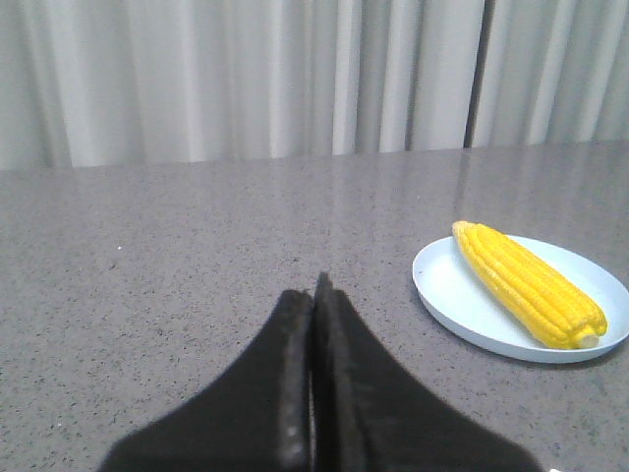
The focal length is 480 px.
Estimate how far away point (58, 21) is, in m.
0.660
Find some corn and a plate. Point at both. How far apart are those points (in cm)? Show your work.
Corn: at (560, 315), depth ≈ 36.7 cm
Plate: at (455, 297), depth ≈ 43.6 cm
Gap in the image plane ≈ 5.9 cm
Depth gap = 43.6 - 36.7 = 6.9 cm
Straight-line distance = sqrt(gap in the image plane^2 + depth gap^2) = sqrt(5.9^2 + 6.9^2) = 9.1 cm
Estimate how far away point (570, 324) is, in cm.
35.9
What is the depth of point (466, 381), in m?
0.348
